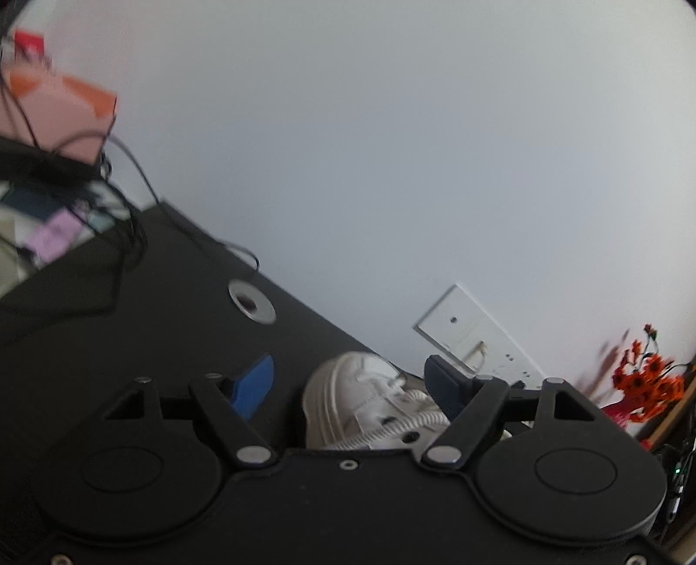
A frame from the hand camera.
distance camera the spot at [601, 325]
Answer in meters. Reply in plain English.
=> The spot at [601, 325] sits about 0.592 meters away.
What's the range from the camera to the white sneaker at [370, 402] (meters)? Reply in plain English.
=> I'd estimate 0.207 meters.
Which has the larger distance to the camera, the spot at [384, 92] or the spot at [599, 340]? Reply in plain English.
=> That's the spot at [599, 340].
How distant is the spot at [322, 253] from the white sneaker at [370, 402] (meters)? Reply in plain English.
=> About 0.257 meters, straight-line.
